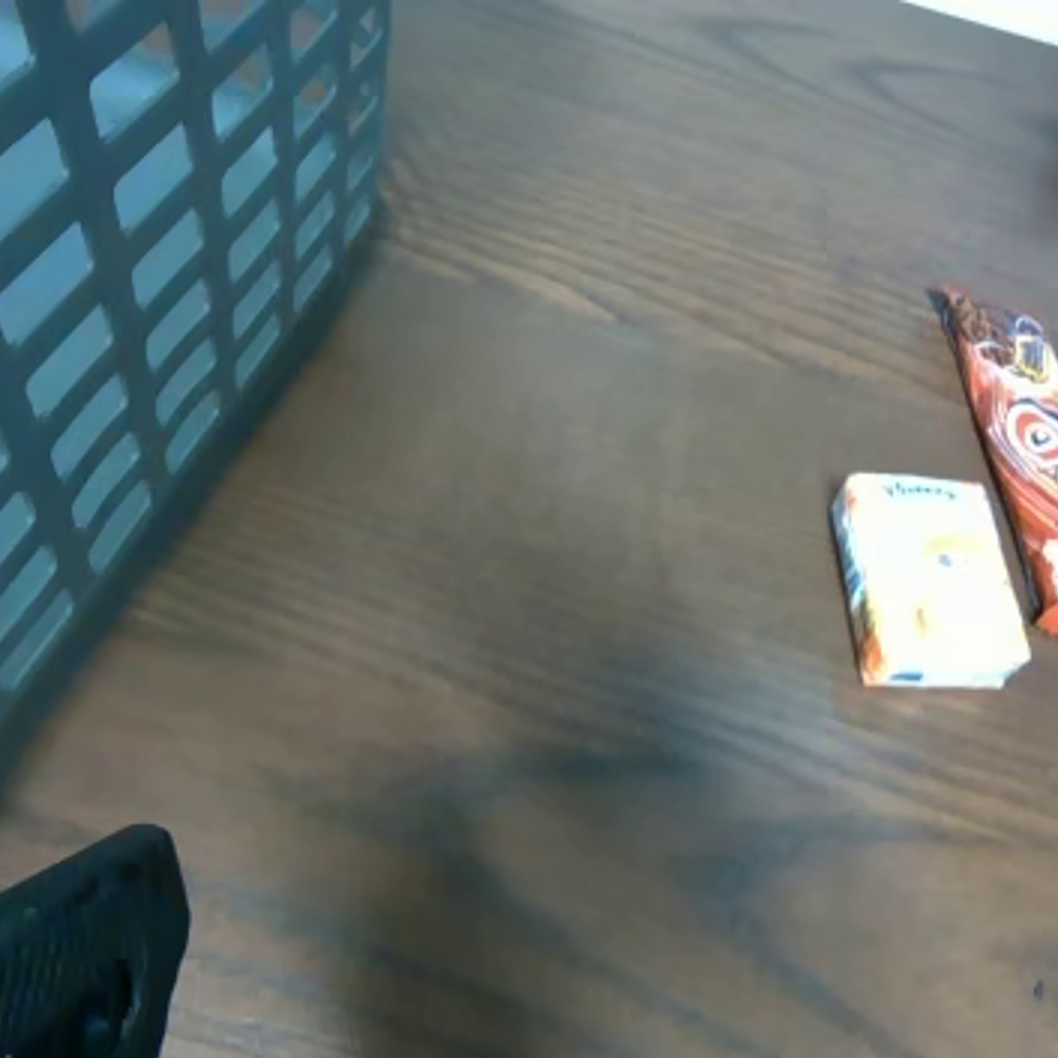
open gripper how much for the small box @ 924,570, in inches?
roughly 2.2 inches
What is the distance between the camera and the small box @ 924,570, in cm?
Roughly 32.6 centimeters from the viewpoint.
